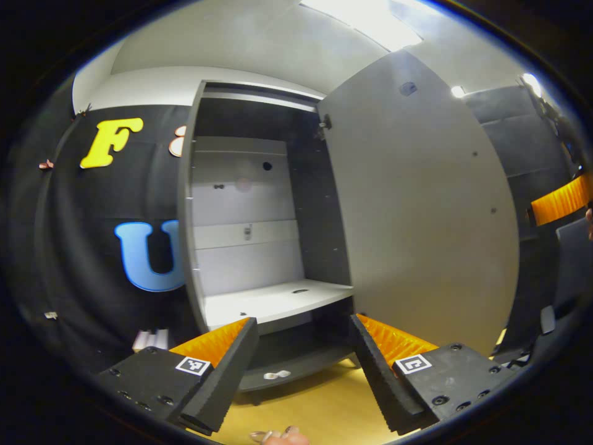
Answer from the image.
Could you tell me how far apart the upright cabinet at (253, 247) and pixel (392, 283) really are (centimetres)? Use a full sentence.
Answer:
The direct distance between the upright cabinet at (253, 247) and pixel (392, 283) works out to 44.7 cm.
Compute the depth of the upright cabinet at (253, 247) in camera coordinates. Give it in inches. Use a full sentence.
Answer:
Seen from the camera, the upright cabinet at (253, 247) lies at a depth of 25.2 in.
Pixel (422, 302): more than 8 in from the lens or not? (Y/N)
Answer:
Y
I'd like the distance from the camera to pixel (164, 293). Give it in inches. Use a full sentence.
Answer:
The depth of pixel (164, 293) is 22.6 in.
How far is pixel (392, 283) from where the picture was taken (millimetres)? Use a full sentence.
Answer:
The camera sees pixel (392, 283) at a depth of 355 mm.
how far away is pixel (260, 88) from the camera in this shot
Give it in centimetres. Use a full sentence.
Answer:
Pixel (260, 88) lies at roughly 42.0 cm from the camera.
